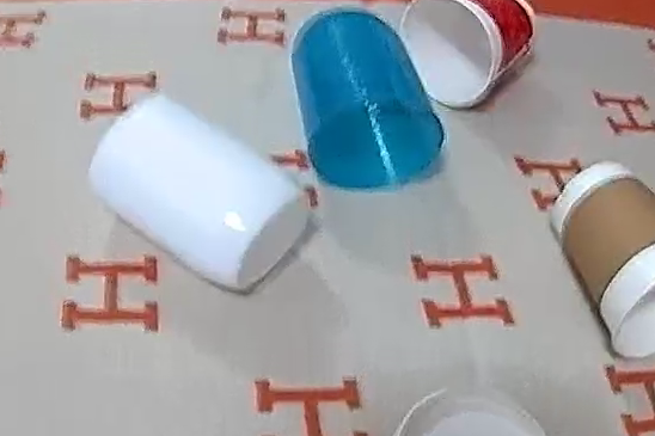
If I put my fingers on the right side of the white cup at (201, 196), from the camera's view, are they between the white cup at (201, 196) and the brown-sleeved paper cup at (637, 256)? yes
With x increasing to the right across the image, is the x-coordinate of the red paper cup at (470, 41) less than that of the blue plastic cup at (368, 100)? no
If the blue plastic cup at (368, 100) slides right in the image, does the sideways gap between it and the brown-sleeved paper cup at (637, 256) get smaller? yes
